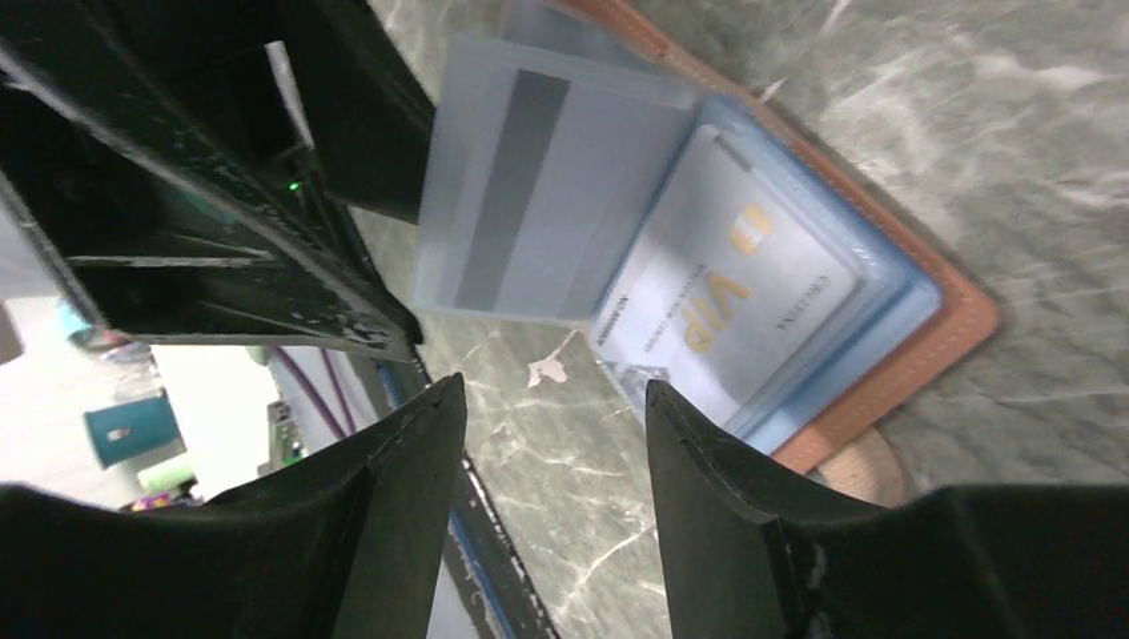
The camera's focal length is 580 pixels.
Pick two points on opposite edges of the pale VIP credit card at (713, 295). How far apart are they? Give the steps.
Real size ≈ 5.5 cm
Opposite edges: (639, 235), (790, 359)
Size in the image = √((790 - 639)² + (359 - 235)²) = 195 px
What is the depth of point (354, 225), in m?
0.401
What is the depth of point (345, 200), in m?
0.193
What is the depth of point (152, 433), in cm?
233.9
